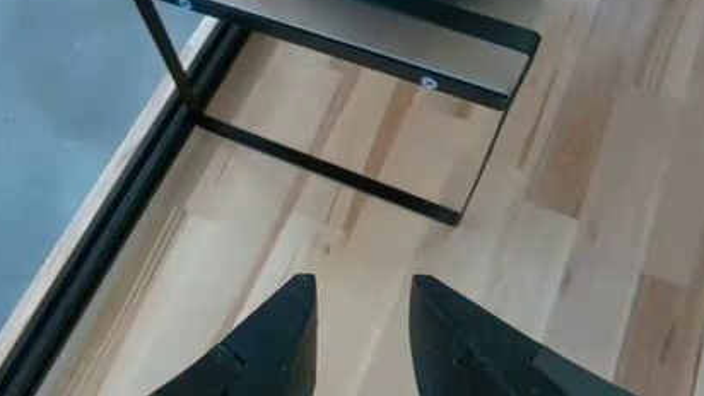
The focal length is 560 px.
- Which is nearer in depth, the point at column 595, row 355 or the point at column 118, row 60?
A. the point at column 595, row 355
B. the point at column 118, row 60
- A
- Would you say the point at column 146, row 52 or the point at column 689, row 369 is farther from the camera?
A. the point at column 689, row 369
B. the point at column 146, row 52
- B
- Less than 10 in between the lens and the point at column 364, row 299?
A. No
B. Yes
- A
